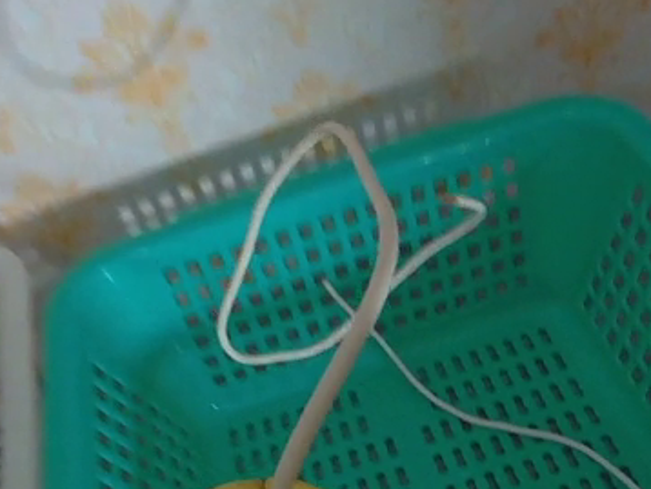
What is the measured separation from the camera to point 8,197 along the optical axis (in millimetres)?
332

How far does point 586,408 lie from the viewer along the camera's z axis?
1.087 feet

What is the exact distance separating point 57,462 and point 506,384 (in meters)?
0.21

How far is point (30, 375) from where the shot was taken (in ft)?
0.89

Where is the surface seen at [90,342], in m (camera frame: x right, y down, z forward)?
(-0.098, 0.041, 0.290)

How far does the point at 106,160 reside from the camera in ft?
1.10

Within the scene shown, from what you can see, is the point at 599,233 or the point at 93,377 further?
the point at 599,233

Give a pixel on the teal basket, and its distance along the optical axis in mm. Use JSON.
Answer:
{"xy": [79, 346], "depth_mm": 283}

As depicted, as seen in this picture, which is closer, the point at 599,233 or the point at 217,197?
the point at 599,233

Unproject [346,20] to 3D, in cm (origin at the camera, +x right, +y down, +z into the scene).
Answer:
(0.9, -10.1, 32.2)

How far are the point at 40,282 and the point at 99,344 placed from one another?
0.09 meters

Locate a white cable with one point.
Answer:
(319, 400)

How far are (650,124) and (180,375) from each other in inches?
9.21

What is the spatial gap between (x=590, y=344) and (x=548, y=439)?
0.173ft

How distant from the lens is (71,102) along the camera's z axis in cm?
30.9

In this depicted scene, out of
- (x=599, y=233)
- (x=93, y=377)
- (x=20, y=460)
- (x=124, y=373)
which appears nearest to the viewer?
(x=20, y=460)

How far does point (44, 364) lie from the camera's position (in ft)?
0.94

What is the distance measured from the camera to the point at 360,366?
0.36 meters

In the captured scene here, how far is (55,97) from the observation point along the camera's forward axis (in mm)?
304
